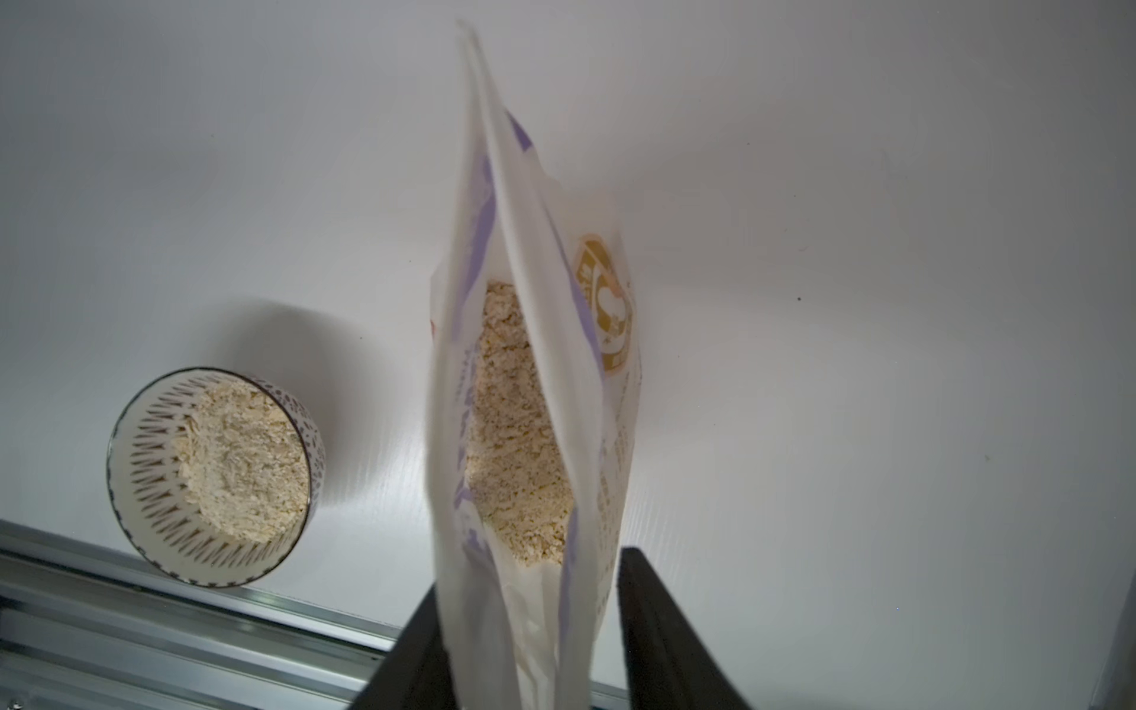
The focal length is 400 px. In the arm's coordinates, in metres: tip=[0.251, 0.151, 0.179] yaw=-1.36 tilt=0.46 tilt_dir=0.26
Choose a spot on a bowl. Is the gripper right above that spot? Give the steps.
Bowl: pixel (175, 538)
Going straight down, the gripper lands at: (554, 576)
Gap right in the image ≈ -0.227 m
Gap up in the image ≈ -0.056 m (measured in the arm's xy plane; from this camera angle, the point appears above the landing spot)
Image right, in the arm's axes = (cos(yaw), sin(yaw)) = (cos(-1.36), sin(-1.36)) = (0.209, -0.978)
Image up, in the arm's axes = (-sin(yaw), cos(yaw)) = (0.978, 0.209)
Move = gap right × image right + gap up × image up = -0.227 × (0.209, -0.978) + (-0.056) × (0.978, 0.209) = (-0.102, 0.210) m
Target = tip + move = (0.251, 0.151) + (-0.102, 0.210) = (0.149, 0.361) m
Distance to move = √((-0.102)² + 0.210²) = 0.233 m
Lined up (within 0.02 m)? 0.233 ≥ 0.02, so no
